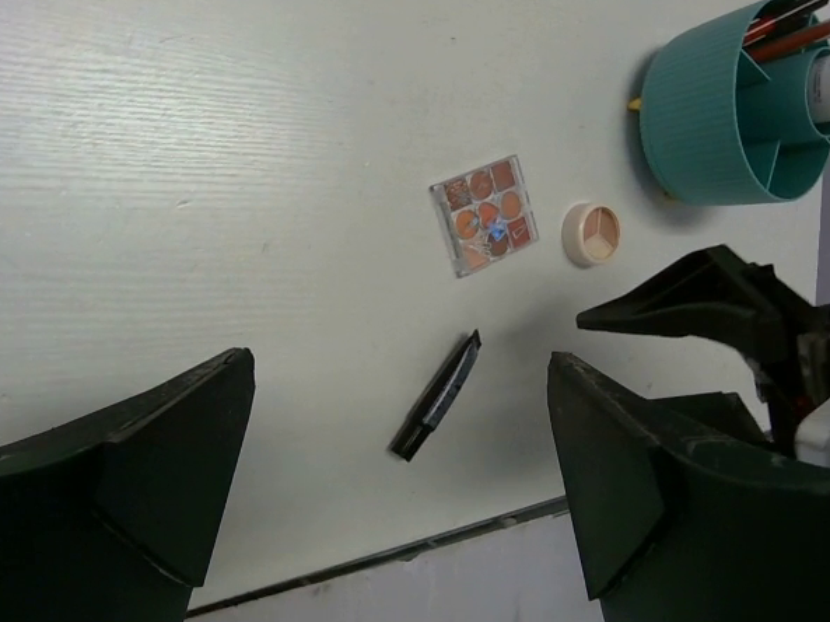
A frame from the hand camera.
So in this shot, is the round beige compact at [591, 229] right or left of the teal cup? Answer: left
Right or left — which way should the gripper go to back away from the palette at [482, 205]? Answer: left
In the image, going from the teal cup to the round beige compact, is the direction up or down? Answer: down
